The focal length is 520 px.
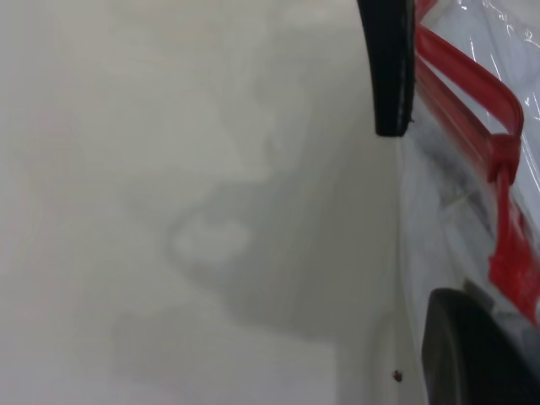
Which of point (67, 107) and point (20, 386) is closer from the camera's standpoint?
point (20, 386)

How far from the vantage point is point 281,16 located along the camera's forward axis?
371mm

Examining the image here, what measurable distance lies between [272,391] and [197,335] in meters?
0.045

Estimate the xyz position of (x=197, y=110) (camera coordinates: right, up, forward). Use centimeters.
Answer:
(-4.9, 6.2, 32.7)

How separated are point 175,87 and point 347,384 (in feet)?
0.696

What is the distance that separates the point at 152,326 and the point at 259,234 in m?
0.072

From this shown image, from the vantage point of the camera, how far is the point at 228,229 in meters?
0.281

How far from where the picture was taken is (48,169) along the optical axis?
30.5 cm

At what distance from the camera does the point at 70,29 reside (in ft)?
1.184

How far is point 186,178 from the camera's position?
300 millimetres

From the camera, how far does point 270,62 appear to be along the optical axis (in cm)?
34.8

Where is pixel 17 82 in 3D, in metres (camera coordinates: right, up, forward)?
(-0.168, 0.083, 0.340)

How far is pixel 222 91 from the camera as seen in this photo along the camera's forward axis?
33.5 cm

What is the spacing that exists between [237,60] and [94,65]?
0.095 metres

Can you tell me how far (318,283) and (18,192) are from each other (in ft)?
0.584

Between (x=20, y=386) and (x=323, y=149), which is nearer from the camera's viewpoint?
(x=20, y=386)

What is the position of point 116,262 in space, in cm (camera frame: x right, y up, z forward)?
(-8.4, -2.9, 27.3)

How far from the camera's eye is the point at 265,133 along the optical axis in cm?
31.6

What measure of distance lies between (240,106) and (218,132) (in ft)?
0.081

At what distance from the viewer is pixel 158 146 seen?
0.313 metres
